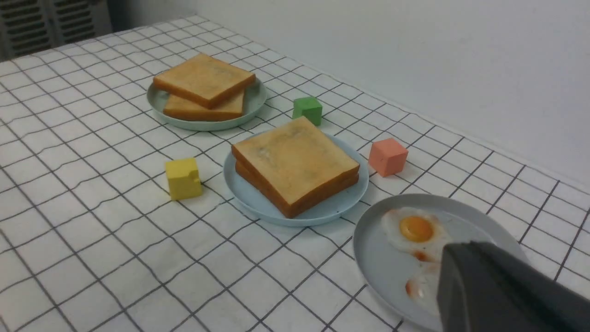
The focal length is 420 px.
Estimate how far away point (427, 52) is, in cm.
64.9
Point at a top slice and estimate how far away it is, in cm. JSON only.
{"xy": [203, 80], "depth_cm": 66.8}
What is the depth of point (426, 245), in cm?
46.3
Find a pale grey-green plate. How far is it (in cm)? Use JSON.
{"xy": [255, 98], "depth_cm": 69.2}
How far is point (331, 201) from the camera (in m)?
0.517
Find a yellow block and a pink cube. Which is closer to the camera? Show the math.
Yellow block: pixel (183, 179), depth ≈ 48.8 cm
Pink cube: pixel (388, 155), depth ≈ 54.9 cm
Depths: 48.8 < 54.9
Answer: yellow block
